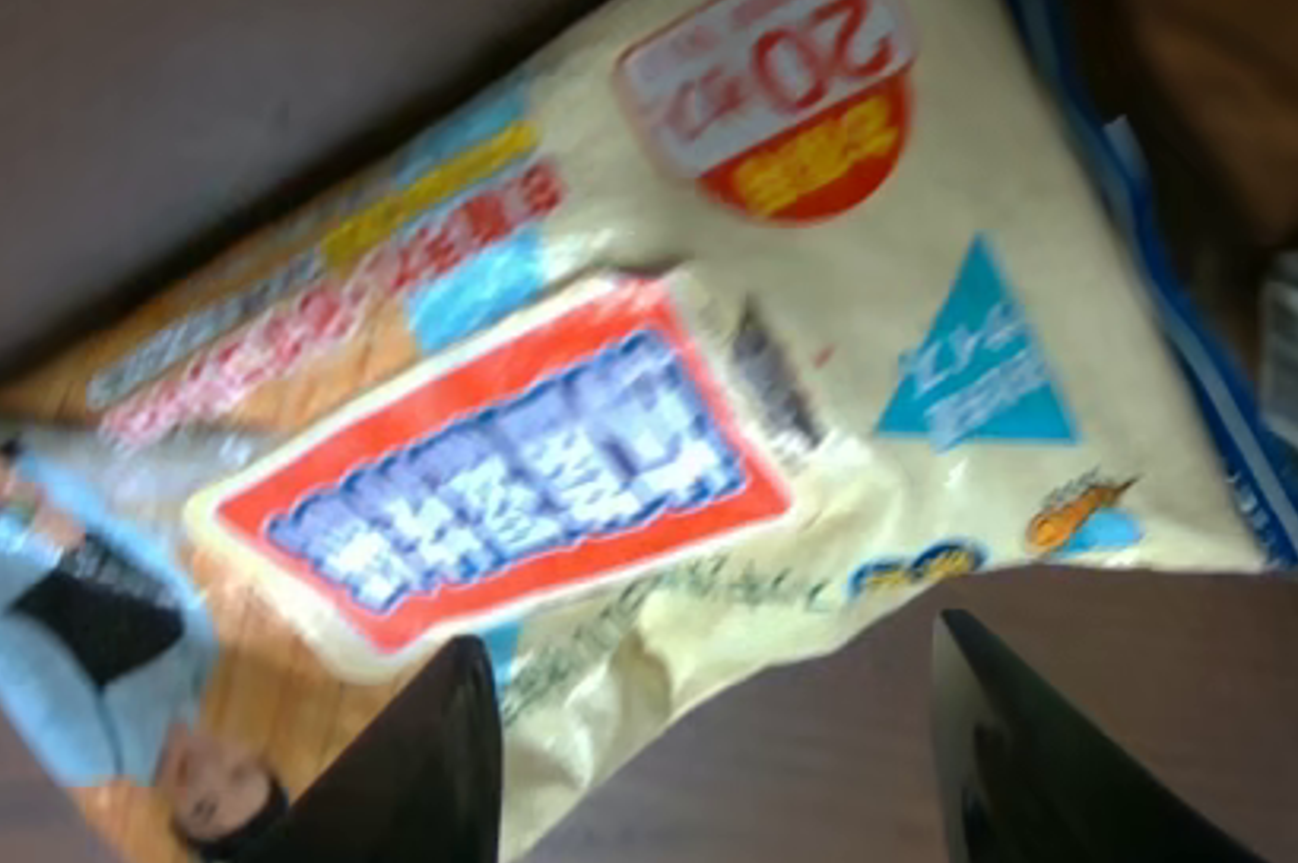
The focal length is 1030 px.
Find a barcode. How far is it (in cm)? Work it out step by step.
Location: (1290, 312)
Edge pixels: (1294, 290), (1294, 445)
Size in pixels = 445 - 290 = 155 px
Actual size ~ 2.9 cm
Depth = focal length * actual size / size in pixels = 1030 * 2.9 / 155 = 19.3 cm
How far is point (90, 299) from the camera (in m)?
0.18
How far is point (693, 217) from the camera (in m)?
0.15
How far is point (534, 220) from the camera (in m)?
0.14
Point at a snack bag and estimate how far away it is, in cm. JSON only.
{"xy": [699, 363], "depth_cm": 15.0}
